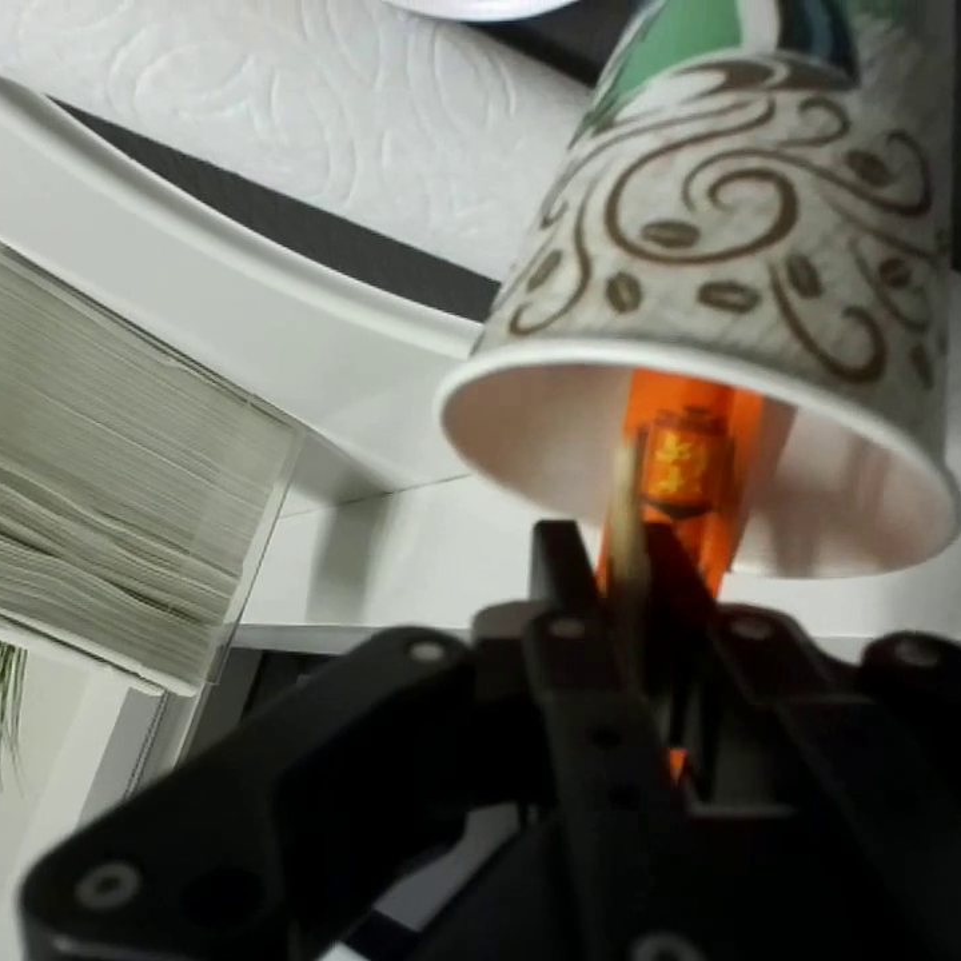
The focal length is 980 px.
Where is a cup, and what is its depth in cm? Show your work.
Position in the image: (737, 248)
Edges: (501, 288), (945, 288)
Size in the image = 945 - 501 = 444 px
Real size: about 7.0 cm
Depth = focal length * real size / size in the image = 980 * 7.0 / 444 = 15.5 cm
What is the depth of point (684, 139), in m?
0.154
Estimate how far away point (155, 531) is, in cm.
57.6
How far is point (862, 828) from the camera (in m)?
0.085
